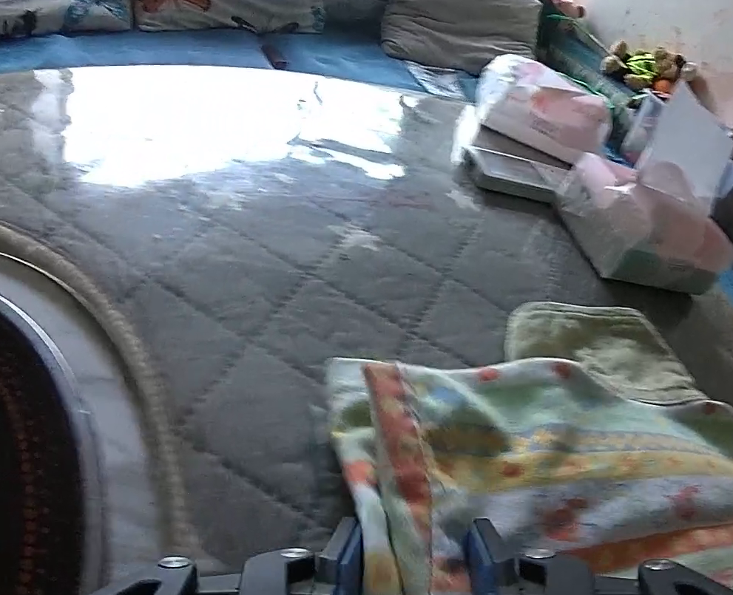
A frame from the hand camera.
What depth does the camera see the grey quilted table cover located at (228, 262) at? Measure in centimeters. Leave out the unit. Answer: 25
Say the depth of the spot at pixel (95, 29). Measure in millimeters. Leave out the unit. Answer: 1261
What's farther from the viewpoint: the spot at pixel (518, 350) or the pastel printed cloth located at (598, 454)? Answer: spot at pixel (518, 350)
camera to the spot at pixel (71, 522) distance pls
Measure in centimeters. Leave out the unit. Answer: 15
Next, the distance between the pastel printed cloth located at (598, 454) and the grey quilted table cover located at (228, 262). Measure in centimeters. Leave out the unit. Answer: 18
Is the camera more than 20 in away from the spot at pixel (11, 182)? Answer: No
